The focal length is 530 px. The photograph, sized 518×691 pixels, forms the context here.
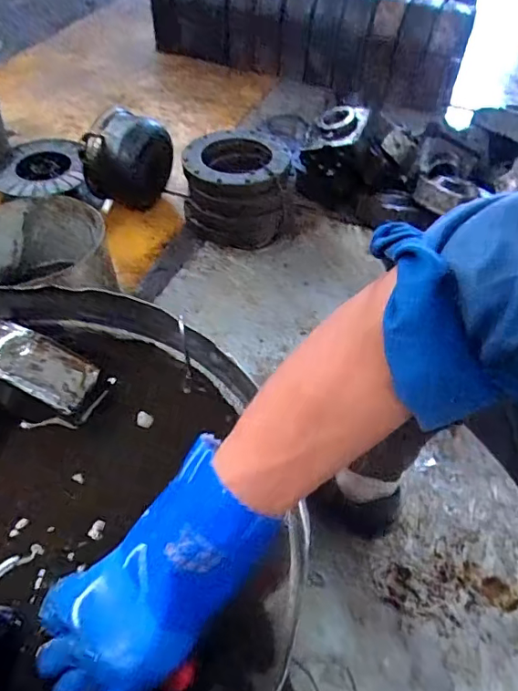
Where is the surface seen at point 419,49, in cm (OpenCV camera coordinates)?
(72.3, -133.5, 231.0)

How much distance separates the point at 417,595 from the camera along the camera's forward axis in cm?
78.8

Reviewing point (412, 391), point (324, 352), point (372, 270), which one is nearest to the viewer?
point (412, 391)

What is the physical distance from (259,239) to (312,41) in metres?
1.365

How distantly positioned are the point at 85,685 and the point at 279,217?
107.3cm

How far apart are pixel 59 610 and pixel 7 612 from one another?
9.5 centimetres

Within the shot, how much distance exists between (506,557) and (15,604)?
0.718 m

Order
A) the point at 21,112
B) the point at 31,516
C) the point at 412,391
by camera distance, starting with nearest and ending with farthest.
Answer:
the point at 412,391 → the point at 31,516 → the point at 21,112

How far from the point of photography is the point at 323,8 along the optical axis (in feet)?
7.085

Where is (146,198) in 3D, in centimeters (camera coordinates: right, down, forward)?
(-29.3, -38.6, 137.9)

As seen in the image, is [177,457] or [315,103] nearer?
[177,457]

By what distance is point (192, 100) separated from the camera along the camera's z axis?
1.928m

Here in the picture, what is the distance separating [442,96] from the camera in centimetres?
244.0

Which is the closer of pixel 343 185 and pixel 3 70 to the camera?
pixel 343 185

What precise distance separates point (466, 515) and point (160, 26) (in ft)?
7.324

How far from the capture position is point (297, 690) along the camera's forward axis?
697 mm

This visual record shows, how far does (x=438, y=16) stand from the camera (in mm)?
2398

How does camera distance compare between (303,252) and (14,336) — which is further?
(303,252)

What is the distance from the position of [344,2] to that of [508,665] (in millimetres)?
2404

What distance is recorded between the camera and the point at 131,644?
1.220ft

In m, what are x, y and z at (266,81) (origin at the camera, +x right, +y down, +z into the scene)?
(0.033, -1.062, 2.088)

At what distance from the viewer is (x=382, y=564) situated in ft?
2.668

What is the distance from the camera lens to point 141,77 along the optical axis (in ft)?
6.768
